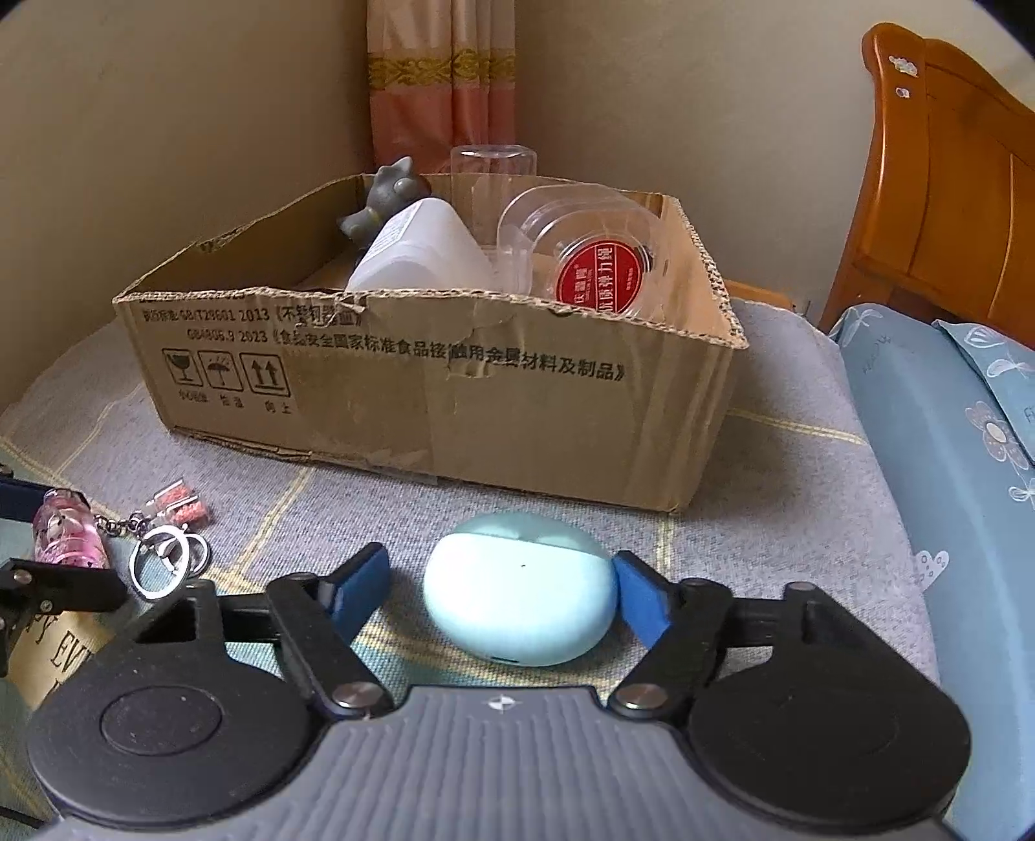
- Along the viewing direction, how far away is the mint-green oval case (millimetres)? Leave out the unit.
= 123
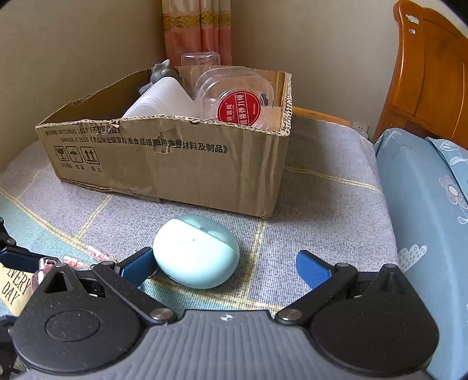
- Along the viewing direction, how far away is the cardboard box (millimetres)? Leave out the unit.
= 152
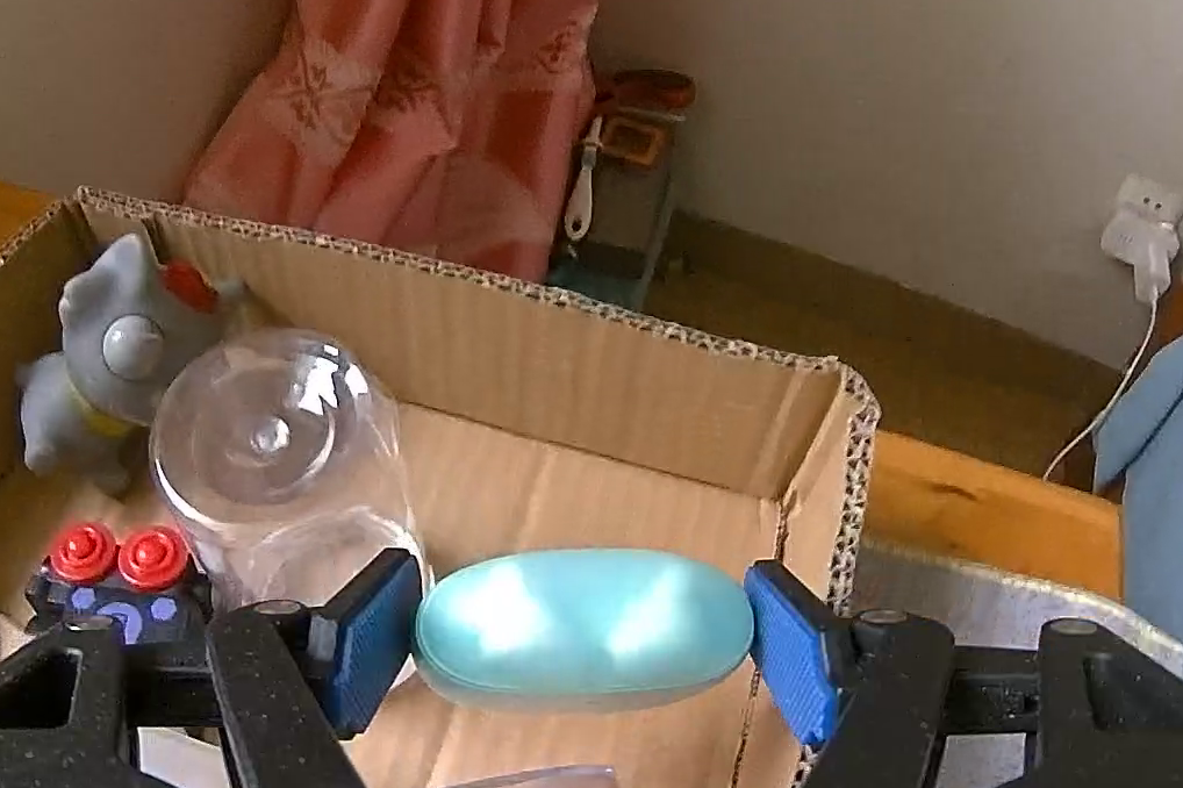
- Along the viewing direction, how far away is the teal oval case (millimetres)? Leave out the unit.
= 117
